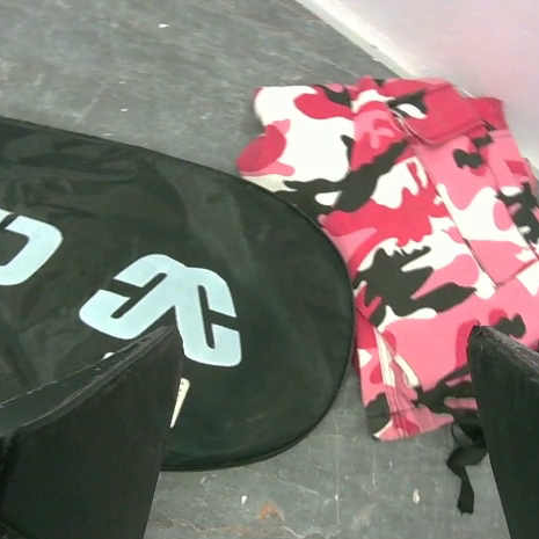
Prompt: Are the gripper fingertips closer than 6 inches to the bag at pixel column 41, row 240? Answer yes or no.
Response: no

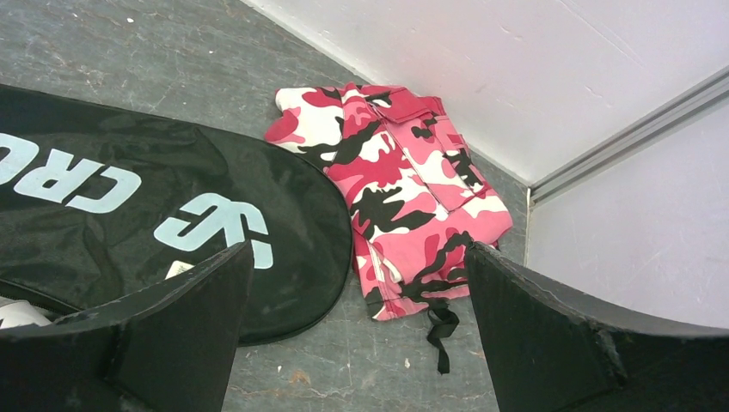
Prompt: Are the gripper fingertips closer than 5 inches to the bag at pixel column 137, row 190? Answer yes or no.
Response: no

